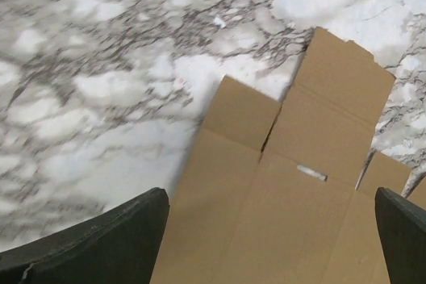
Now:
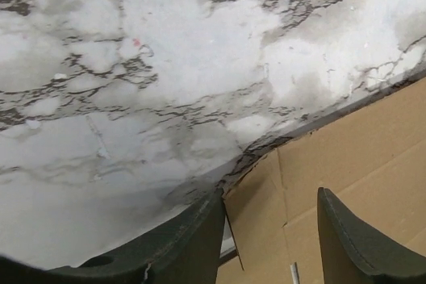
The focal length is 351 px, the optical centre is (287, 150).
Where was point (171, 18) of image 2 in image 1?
[200, 68]
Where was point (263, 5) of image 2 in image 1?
[254, 56]
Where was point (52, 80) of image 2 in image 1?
[140, 101]
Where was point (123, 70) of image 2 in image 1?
[175, 96]
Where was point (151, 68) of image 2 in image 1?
[190, 94]
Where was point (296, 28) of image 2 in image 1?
[278, 68]
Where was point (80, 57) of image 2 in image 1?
[154, 90]
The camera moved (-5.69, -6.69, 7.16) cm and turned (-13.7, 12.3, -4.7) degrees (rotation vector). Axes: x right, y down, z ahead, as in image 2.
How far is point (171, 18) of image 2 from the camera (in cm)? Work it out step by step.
Match in image 1: (200, 68)
Lens distortion: small
Corrected for the turn = (200, 68) rotated by (13.7, -12.3, 4.7) degrees = (113, -52)
Parallax in y = -52 − 18 = -70 px
Pixels from centre = -52 − 150 = -202 px
Depth = (focal length × move down − pixels from centre × move ahead) ÷ parallax = (351 × (-6.69) − (-202) × 7.16) ÷ (-70) = (-2348.19 − (-1446.32)) ÷ (-70) = -901.87 ÷ (-70) = 12.9 cm
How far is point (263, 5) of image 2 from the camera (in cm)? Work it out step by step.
Match in image 1: (254, 56)
Lens distortion: small
Corrected for the turn = (254, 56) rotated by (13.7, -12.3, 4.7) degrees = (180, -56)
Parallax in x = 180 − 263 = -83 px
Pixels from centre = 180 − 287 = -107 px
Depth = (focal length × move right − pixels from centre × move ahead) ÷ parallax = (351 × (-5.69) − (-107) × 7.16) ÷ (-83) = (-1997.19 − (-766.12)) ÷ (-83) = -1231.07 ÷ (-83) = 14.8 cm
